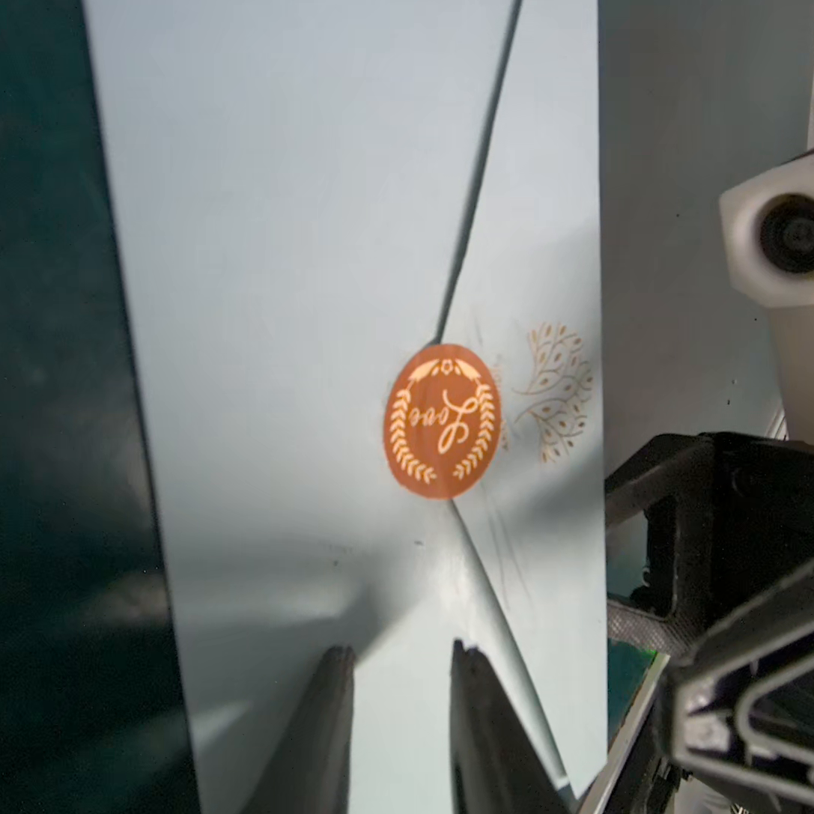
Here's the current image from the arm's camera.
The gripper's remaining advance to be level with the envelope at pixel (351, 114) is 0.02 m.
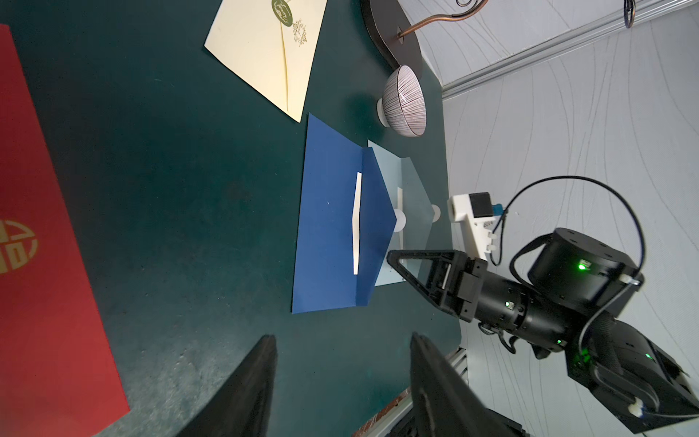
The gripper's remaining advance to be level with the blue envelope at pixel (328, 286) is 0.16 m.
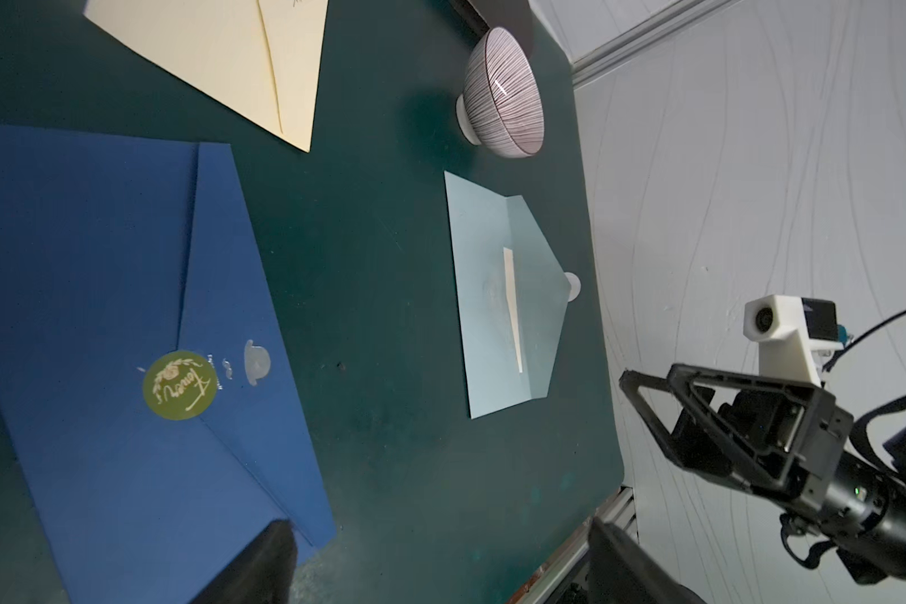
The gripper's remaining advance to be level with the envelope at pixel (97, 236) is 0.10 m.
